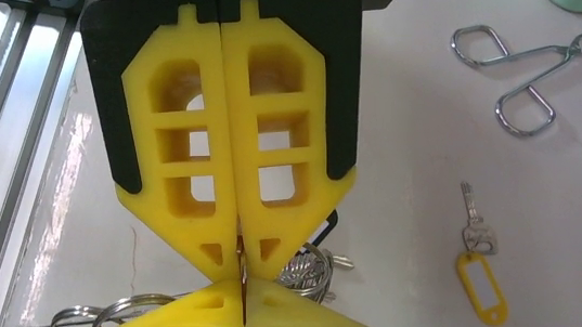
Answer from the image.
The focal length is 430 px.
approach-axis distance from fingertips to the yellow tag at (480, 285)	14.5 centimetres
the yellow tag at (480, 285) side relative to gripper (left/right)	right
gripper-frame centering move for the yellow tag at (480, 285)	16.0 centimetres to the right; 13.7 centimetres down
